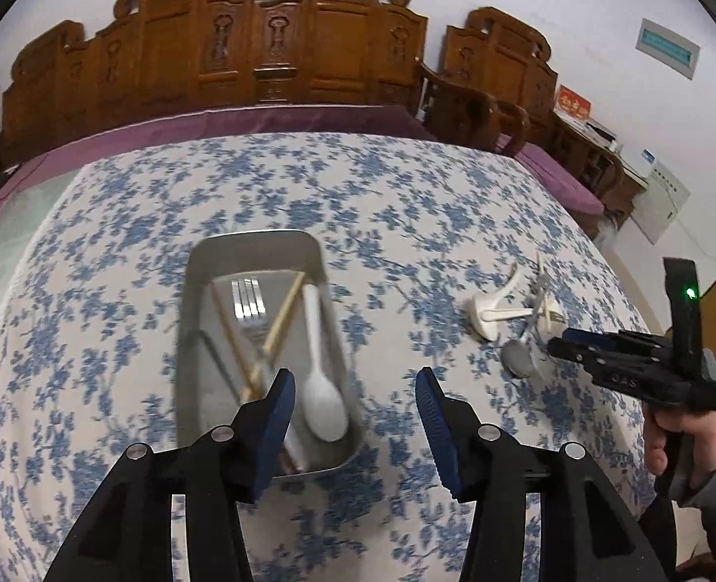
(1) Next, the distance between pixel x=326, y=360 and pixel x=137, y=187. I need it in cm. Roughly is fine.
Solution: 42 centimeters
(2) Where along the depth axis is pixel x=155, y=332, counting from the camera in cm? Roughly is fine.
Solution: 24 centimeters
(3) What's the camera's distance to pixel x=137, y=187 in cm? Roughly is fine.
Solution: 38 centimeters
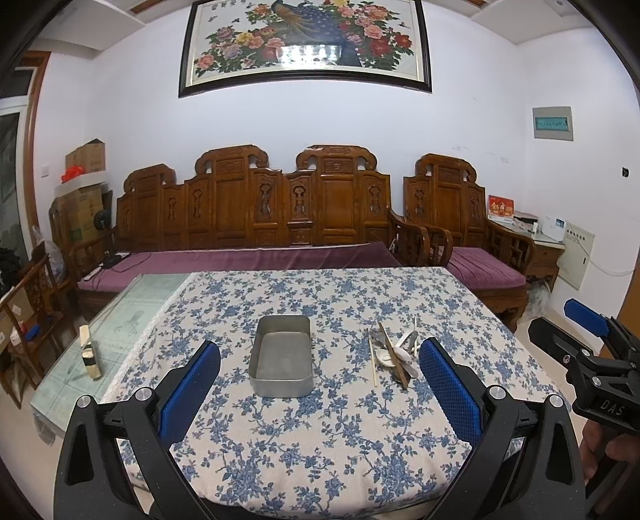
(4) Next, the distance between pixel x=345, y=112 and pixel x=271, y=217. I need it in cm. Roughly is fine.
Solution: 87 centimeters
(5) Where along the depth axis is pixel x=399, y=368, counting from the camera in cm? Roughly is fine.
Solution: 47 centimeters
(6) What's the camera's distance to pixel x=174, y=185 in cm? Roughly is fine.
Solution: 147 centimeters
